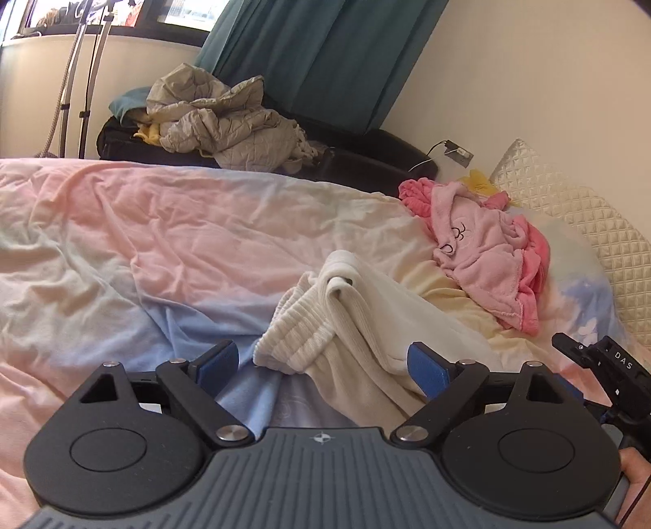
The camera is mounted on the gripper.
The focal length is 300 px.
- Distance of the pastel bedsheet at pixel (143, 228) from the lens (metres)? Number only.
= 0.343
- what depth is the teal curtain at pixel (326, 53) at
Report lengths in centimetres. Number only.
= 137.4
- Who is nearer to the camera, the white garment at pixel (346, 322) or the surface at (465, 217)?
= white garment at pixel (346, 322)
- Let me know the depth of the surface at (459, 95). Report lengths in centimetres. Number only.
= 138.2
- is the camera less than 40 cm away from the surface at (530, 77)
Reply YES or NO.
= NO.
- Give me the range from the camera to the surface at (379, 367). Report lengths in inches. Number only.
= 8.4
